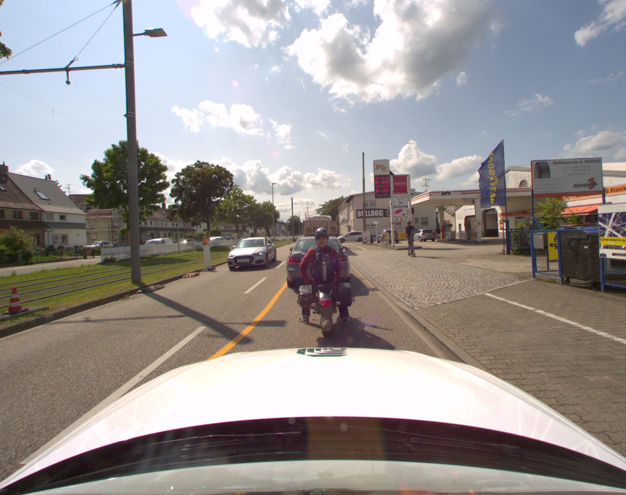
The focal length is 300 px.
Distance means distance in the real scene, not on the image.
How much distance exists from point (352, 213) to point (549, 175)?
145ft

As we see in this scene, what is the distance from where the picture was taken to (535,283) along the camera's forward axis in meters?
7.39

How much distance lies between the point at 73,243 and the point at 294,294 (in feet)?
152

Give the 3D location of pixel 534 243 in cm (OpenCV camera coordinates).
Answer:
(591, -12, 798)

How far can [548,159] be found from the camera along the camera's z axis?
26.3ft

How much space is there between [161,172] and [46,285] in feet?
52.7

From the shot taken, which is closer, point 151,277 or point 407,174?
point 151,277

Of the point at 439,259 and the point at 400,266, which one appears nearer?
the point at 400,266

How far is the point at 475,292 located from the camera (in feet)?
22.8

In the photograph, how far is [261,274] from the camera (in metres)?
11.9

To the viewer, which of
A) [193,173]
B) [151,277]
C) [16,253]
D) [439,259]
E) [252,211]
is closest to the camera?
[151,277]

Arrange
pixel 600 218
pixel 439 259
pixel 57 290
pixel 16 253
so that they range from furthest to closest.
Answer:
pixel 16 253
pixel 439 259
pixel 57 290
pixel 600 218

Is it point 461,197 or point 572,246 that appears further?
point 461,197

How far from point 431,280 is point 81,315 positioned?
8774 millimetres

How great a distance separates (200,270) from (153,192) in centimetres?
1606

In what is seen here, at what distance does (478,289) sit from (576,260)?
2.23 metres

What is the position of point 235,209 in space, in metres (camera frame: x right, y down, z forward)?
(-14.01, -6.95, 54.76)

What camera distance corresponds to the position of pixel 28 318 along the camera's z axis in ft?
20.1

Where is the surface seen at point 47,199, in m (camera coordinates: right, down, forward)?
(-34.67, -6.27, 39.76)

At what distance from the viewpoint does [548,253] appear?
8.12 m

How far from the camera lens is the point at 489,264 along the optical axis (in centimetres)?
1176

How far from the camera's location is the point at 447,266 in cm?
1156

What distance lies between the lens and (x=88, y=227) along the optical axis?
143ft
